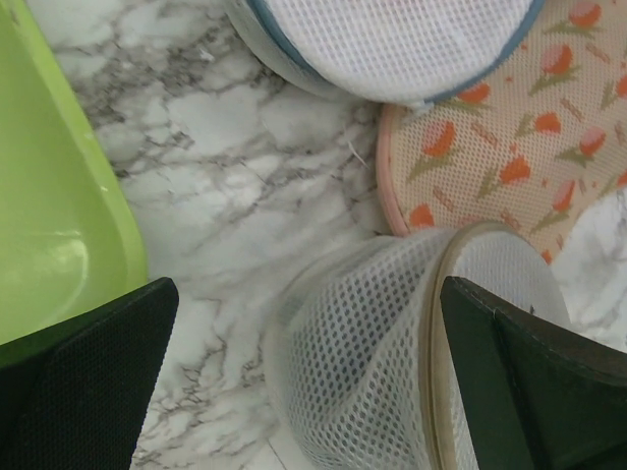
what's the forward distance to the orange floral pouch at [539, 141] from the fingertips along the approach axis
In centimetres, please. 16.2 centimetres.
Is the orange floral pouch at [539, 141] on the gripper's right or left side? Right.
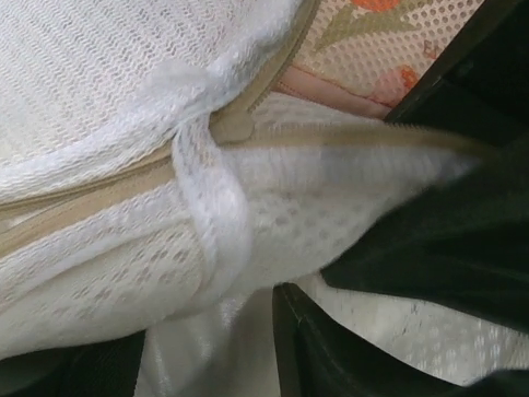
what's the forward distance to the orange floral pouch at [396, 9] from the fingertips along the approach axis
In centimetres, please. 6.8 centimetres.
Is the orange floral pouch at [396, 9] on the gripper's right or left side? Right.
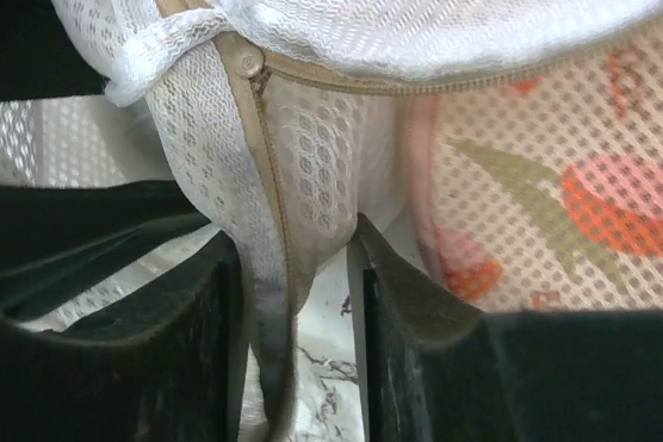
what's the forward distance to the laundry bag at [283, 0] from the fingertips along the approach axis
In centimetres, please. 0.8 centimetres.
